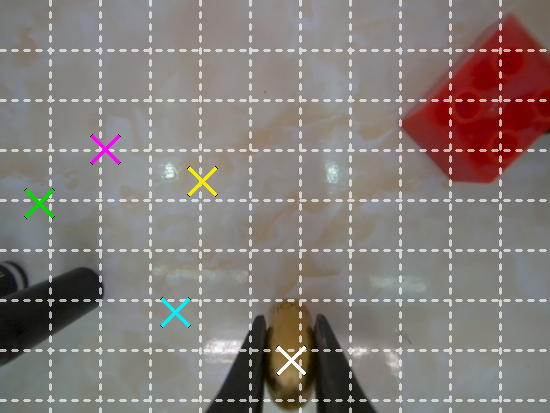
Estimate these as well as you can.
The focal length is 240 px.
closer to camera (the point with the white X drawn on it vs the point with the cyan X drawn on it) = the point with the white X drawn on it
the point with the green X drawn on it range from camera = 0.117 m
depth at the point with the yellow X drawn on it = 0.105 m
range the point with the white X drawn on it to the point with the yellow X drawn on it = 0.072 m
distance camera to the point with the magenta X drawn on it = 0.110 m
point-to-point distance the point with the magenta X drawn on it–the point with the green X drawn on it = 0.041 m
